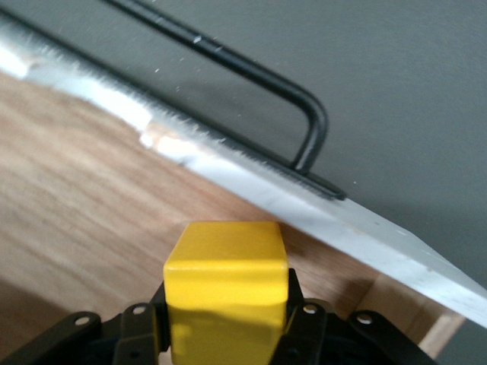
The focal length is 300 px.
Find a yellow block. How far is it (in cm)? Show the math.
Pixel: (225, 268)
Edge pixels: (166, 293), (287, 293)
Apparent size = 287 − 166 = 121 px
Physical size ≈ 4.9 cm
Depth = focal length × physical size / apparent size = 300 × 4.9 / 121 = 12.1 cm
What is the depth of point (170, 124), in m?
0.098
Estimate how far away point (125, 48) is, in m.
0.263
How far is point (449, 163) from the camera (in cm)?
26.7
